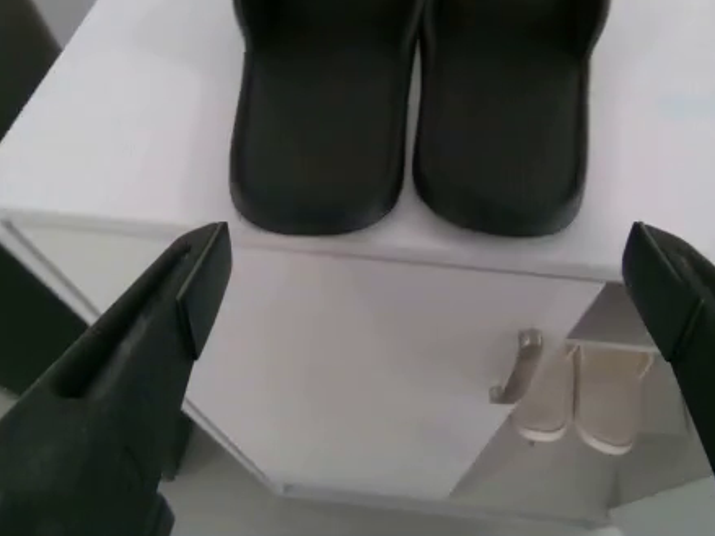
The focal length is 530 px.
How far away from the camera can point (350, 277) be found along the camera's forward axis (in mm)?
263

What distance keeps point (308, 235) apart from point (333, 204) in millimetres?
18

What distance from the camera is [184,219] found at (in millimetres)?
248

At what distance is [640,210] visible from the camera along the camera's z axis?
238mm

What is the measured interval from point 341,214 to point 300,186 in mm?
22

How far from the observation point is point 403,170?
0.238 meters

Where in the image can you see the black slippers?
(487, 121)

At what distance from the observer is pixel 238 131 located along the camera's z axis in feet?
0.800

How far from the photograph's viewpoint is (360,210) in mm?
225

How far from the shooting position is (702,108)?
0.852 ft

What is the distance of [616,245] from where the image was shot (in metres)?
0.231

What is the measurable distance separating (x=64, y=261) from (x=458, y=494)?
612mm

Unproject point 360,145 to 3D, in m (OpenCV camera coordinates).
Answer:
(0.002, -0.054, 0.234)

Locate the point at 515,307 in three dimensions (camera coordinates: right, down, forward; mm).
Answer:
(81, 20, 266)
